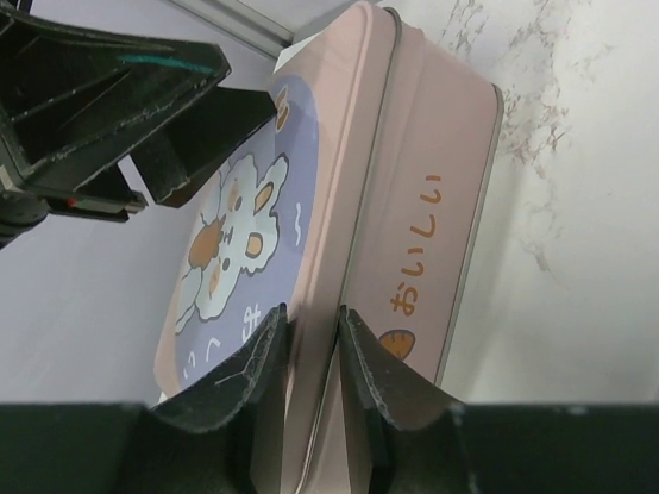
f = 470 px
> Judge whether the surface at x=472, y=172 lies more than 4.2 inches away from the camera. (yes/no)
Yes.
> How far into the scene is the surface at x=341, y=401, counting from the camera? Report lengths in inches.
6.0 inches.
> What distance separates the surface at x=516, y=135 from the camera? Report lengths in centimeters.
17.8 centimeters.
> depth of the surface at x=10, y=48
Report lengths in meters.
0.178 meters.
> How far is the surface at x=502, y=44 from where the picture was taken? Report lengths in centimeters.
20.0 centimeters.
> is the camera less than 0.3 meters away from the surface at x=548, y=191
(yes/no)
Yes.
